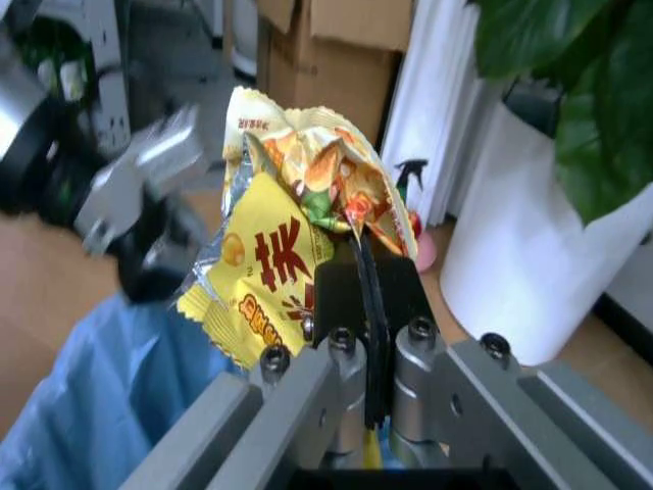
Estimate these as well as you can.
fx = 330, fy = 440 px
Measured in 3D, the distance from the spot at pixel (441, 41) to the spot at pixel (270, 29) is 58.7 centimetres.
The estimated depth of the spot at pixel (361, 111) from the camera is 116.5 centimetres.
The range from the camera to the spot at pixel (510, 329) is 80.7 centimetres.
The camera is separated from the spot at pixel (433, 230) by 119.7 centimetres.
From the lens, the spot at pixel (419, 131) is about 102.9 centimetres away.
